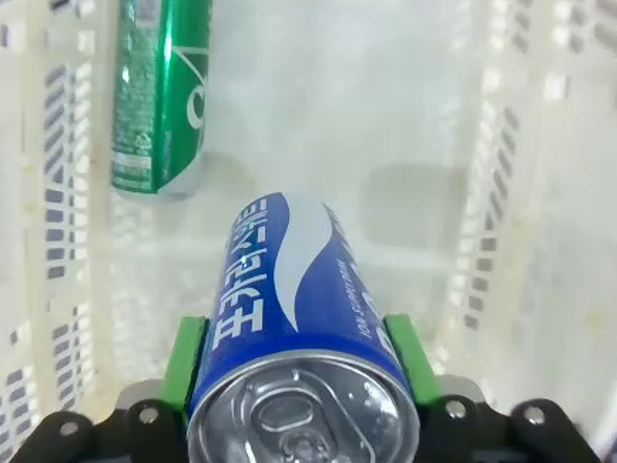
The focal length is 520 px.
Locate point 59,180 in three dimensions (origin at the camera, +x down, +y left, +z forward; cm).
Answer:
(-2.7, 13.5, 25.8)

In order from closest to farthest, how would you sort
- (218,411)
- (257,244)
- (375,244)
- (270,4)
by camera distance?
1. (218,411)
2. (257,244)
3. (270,4)
4. (375,244)

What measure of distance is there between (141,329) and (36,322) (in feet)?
0.33

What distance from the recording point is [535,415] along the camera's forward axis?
10.0 cm

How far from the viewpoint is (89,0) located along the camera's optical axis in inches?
10.14

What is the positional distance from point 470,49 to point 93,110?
231 millimetres

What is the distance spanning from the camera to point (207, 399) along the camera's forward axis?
3.92 inches

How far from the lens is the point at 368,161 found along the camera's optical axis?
30.6 centimetres

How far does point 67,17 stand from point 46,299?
154 mm

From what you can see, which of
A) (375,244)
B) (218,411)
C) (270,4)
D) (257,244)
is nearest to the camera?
(218,411)

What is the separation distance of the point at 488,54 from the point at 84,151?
246 mm

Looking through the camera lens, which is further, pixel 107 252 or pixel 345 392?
pixel 107 252

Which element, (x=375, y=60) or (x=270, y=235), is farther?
(x=375, y=60)

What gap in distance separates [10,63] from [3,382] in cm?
15.1

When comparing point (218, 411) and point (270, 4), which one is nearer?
point (218, 411)

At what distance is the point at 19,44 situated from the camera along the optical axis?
0.19 m

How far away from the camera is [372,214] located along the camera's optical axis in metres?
0.32

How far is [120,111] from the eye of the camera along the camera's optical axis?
0.837ft

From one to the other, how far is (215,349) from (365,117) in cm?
21.5

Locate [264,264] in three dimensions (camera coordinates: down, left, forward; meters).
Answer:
(0.009, 0.012, 0.141)

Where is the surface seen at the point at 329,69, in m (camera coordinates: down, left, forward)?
(-0.094, -0.013, 0.290)

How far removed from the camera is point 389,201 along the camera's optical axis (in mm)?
313

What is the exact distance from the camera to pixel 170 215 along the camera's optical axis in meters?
0.32
